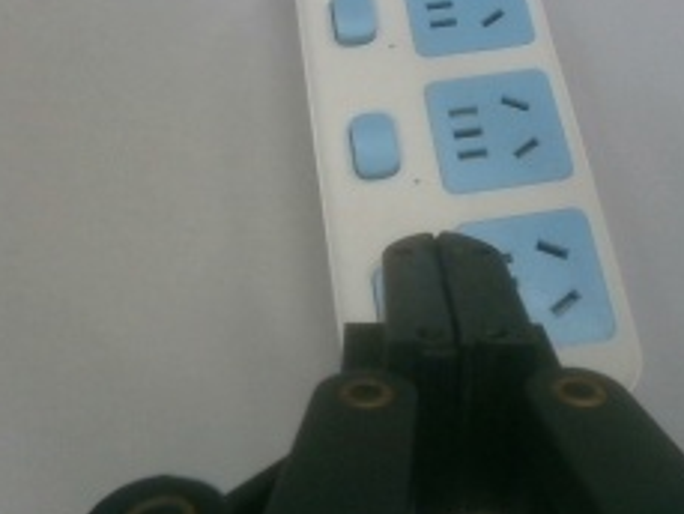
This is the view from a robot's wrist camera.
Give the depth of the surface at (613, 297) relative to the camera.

153 mm

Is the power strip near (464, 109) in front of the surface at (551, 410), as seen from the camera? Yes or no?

No

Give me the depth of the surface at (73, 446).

180 mm

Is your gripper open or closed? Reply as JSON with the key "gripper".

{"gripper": "closed"}

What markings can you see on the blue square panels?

They have dark, narrow slots, some of them parallel and some slanted.

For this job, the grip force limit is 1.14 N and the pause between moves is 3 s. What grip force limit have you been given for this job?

1.14 N

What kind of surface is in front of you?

It is a plain, smooth-looking light grey surface.

